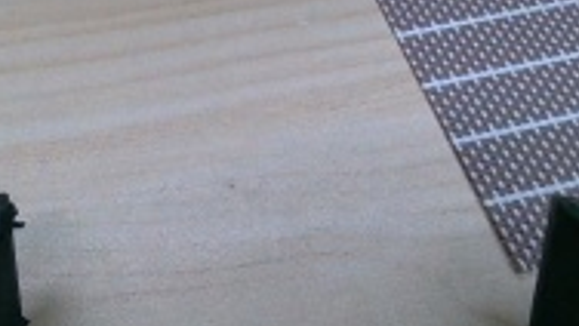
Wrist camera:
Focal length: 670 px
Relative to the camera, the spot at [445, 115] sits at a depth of 12.7 centimetres.
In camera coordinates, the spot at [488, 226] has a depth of 11.6 centimetres.
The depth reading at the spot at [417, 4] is 14.1 centimetres.
